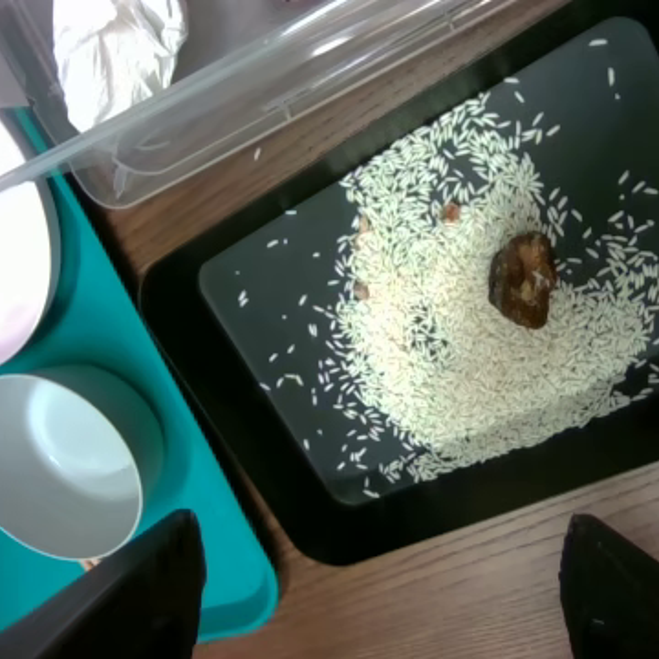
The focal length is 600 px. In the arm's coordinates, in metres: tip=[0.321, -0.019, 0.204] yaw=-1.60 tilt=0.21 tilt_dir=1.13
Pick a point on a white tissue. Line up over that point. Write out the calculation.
White tissue: at (118, 35)
Going straight down, the gripper lands at: (465, 257)
Offset right in the picture: about -0.148 m
Offset up in the picture: about 0.096 m
Picture right, in the arm's axes = (cos(yaw), sin(yaw)) = (cos(-1.60), sin(-1.60)) = (-0.029, -1.000)
Picture up, in the arm's axes = (-sin(yaw), cos(yaw)) = (1.000, -0.029)
Move = offset right * picture right + offset up * picture up = -0.148 * (-0.029, -1.000) + 0.096 * (1.000, -0.029) = (0.100, 0.145) m
Goal = tip + move = (0.321, -0.019) + (0.100, 0.145) = (0.421, 0.126) m
Length of the move = sqrt(0.100^2 + 0.145^2) = 0.176 m
Lined up to begin with (within 0.02 m)? 0.176 >= 0.02, so no
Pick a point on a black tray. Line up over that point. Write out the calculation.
Black tray: at (345, 528)
Going straight down, the gripper lands at: (465, 257)
Offset right in the picture: about -0.059 m
Offset up in the picture: about -0.159 m
Picture right, in the arm's axes = (cos(yaw), sin(yaw)) = (cos(-1.60), sin(-1.60)) = (-0.029, -1.000)
Picture up, in the arm's axes = (-sin(yaw), cos(yaw)) = (1.000, -0.029)
Move = offset right * picture right + offset up * picture up = -0.059 * (-0.029, -1.000) + (-0.159) * (1.000, -0.029) = (-0.157, 0.064) m
Goal = tip + move = (0.321, -0.019) + (-0.157, 0.064) = (0.164, 0.045) m
Length of the move = sqrt((-0.157)^2 + 0.064^2) = 0.170 m
Lined up to begin with (within 0.02 m)? 0.170 >= 0.02, so no
